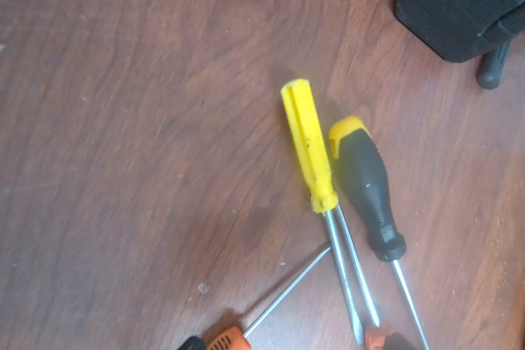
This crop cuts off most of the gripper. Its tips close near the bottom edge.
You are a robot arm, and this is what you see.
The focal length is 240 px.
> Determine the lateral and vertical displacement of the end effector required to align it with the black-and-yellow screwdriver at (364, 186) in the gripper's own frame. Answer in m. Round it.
0.04 m to the right, 0.03 m up.
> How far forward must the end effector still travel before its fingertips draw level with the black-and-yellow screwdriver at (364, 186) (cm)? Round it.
7 cm.
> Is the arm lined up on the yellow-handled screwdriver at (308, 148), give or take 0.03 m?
No.
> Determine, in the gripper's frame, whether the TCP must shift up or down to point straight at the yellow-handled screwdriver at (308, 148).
Up.
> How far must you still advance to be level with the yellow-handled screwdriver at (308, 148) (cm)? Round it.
7 cm.
